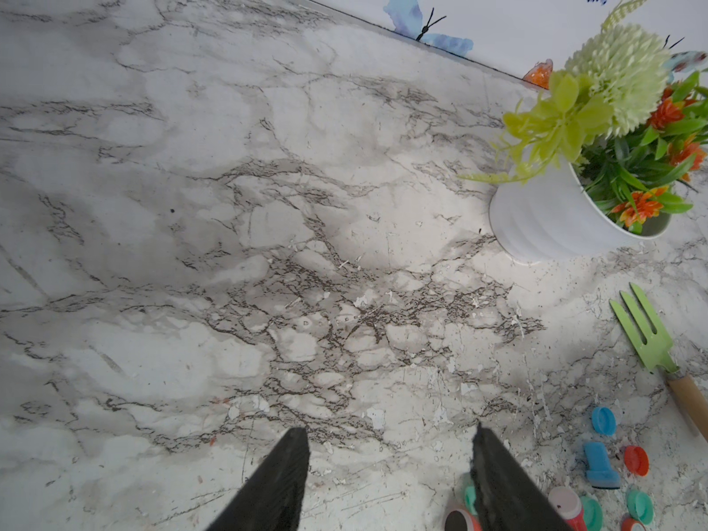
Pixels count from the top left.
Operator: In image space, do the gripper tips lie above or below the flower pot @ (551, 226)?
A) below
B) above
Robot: A) below
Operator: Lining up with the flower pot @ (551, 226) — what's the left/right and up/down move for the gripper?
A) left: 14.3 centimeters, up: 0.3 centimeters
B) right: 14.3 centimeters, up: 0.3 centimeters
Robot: B) right: 14.3 centimeters, up: 0.3 centimeters
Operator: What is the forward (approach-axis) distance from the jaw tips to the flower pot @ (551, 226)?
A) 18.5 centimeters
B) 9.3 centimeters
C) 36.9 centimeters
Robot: A) 18.5 centimeters
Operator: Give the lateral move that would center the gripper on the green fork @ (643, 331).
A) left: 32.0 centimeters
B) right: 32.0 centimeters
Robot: B) right: 32.0 centimeters
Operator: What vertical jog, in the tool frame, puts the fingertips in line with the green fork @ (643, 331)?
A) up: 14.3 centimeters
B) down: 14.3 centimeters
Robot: B) down: 14.3 centimeters
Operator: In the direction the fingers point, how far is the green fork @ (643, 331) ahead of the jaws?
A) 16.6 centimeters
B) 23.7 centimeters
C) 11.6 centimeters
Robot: B) 23.7 centimeters
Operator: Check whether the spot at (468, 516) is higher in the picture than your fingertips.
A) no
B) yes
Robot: A) no
